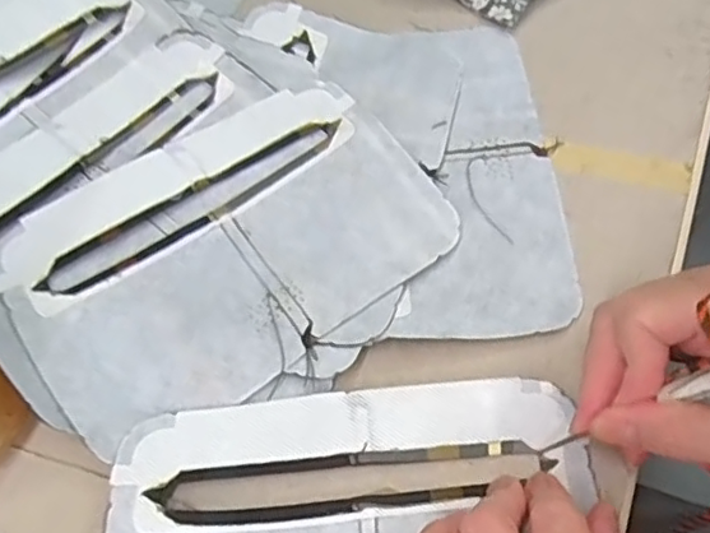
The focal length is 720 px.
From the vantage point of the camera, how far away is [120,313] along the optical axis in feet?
1.093

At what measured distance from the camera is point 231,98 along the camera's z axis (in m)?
0.385

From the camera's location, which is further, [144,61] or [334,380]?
[144,61]

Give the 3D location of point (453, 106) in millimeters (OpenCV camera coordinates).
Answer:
(54, -87, 391)

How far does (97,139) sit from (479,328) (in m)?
0.214

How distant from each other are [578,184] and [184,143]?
20.2 cm

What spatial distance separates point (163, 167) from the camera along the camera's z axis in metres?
0.365

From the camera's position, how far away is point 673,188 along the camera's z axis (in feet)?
1.143

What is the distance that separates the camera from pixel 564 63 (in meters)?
0.401

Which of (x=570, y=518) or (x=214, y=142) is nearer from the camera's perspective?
(x=570, y=518)

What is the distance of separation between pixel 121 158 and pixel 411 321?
17.1cm

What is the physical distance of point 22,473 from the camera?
0.318 m

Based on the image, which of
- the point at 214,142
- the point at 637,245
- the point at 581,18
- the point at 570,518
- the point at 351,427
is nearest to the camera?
the point at 570,518

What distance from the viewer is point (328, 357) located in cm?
32.0

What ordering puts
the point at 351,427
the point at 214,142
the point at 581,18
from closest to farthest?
the point at 351,427, the point at 214,142, the point at 581,18

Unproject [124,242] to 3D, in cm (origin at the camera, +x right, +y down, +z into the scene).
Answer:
(-11.2, -1.1, 35.2)

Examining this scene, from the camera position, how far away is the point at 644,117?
37.7 cm

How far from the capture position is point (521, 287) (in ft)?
1.098

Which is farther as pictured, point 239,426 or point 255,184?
point 255,184

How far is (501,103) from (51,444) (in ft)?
0.921

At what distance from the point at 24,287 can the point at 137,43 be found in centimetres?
14.7

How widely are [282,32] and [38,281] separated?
0.194m

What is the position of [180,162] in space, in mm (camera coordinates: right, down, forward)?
(-89, -53, 368)
